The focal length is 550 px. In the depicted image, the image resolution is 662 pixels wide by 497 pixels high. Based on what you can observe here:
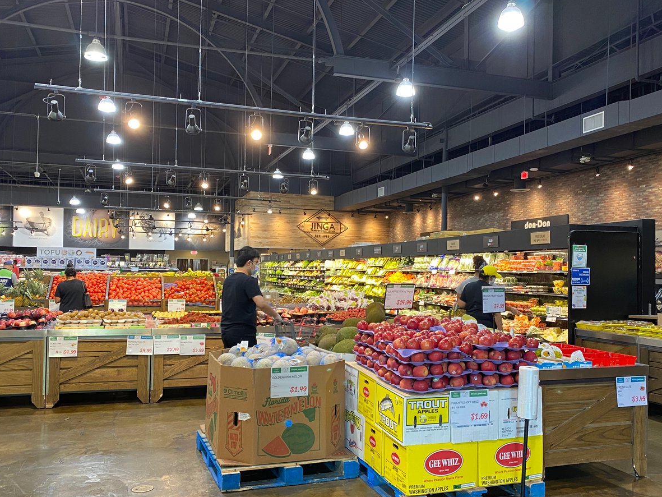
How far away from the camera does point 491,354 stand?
3494 millimetres

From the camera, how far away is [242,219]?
23185 millimetres

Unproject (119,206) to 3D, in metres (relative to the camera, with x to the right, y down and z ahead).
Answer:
(-9.01, -1.77, 23.77)

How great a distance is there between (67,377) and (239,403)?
10.5 feet

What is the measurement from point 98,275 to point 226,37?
7.63 metres

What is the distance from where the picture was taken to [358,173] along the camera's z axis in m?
22.0

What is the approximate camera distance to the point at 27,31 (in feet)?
53.4

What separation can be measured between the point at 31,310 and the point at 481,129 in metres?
10.7

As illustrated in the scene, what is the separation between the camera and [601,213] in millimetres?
12206

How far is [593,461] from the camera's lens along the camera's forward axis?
3873 millimetres

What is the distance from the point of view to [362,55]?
1385 centimetres

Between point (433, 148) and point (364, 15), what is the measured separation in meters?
4.93

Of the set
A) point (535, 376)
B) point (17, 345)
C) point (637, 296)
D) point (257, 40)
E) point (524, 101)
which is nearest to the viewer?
point (535, 376)

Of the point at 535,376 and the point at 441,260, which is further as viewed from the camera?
the point at 441,260

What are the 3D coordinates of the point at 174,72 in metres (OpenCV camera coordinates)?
(-5.69, -6.38, 20.35)

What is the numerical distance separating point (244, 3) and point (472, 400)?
12171 millimetres

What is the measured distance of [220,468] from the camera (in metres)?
3.63

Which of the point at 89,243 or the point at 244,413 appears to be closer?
the point at 244,413

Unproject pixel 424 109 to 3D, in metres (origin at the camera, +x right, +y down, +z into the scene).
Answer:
(2.70, -4.00, 15.97)

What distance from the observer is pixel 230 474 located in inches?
141

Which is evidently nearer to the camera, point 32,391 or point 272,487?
point 272,487

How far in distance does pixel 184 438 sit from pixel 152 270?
14.2m

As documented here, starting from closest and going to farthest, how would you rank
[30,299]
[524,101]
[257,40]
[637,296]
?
[637,296] < [30,299] < [524,101] < [257,40]
